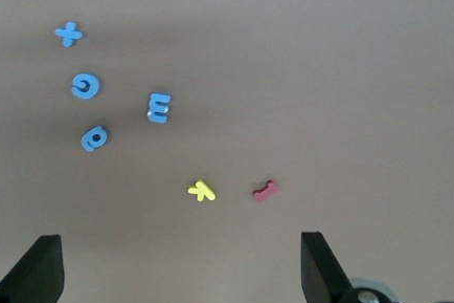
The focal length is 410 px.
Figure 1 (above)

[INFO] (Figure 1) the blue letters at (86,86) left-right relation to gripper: Left
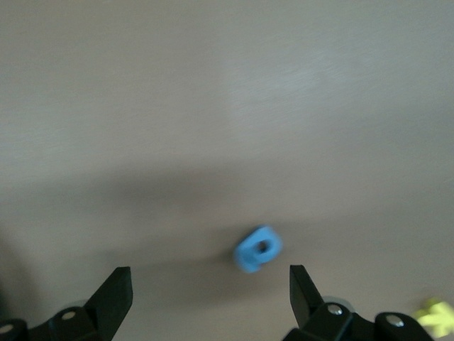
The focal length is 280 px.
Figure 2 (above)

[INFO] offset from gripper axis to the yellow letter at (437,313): Right 17.2 centimetres; down 5.5 centimetres
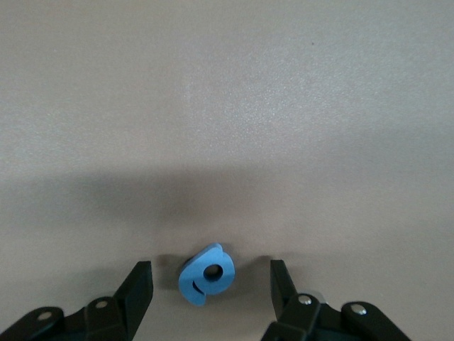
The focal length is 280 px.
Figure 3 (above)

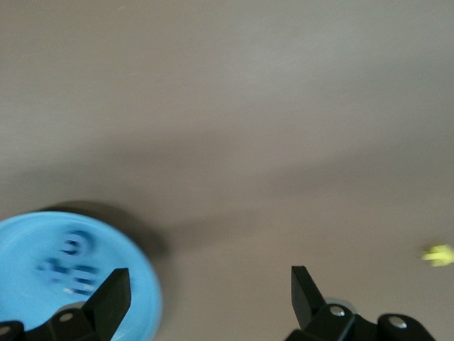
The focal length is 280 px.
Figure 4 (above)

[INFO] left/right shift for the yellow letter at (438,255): Right 26.4 centimetres
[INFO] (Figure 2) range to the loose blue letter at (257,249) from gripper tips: 5.3 centimetres
